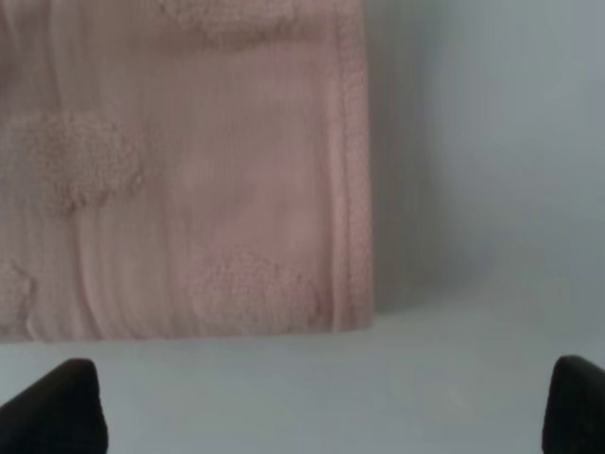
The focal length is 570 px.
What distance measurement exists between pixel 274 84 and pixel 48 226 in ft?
0.277

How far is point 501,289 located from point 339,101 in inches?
3.21

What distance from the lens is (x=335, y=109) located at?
0.549 ft

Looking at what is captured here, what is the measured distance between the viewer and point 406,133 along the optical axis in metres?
0.179

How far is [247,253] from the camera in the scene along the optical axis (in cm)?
17.5

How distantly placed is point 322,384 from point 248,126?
9.3 centimetres

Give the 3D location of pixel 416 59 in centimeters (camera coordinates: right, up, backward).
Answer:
(3.3, 5.1, -17.3)

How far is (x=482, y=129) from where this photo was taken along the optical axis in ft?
0.580

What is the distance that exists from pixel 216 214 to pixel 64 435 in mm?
91

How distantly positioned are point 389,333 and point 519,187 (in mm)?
63

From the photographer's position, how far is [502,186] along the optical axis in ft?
0.593

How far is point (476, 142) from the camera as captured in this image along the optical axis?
17.8 cm

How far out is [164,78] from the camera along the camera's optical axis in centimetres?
17.3

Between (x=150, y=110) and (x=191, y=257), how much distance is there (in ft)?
0.154

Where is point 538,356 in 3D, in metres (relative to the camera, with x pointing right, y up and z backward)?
(0.078, -0.042, -0.194)

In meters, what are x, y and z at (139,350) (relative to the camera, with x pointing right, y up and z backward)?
(-0.058, -0.042, -0.202)

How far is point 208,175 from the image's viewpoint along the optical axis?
0.178 m

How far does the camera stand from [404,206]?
0.184 meters
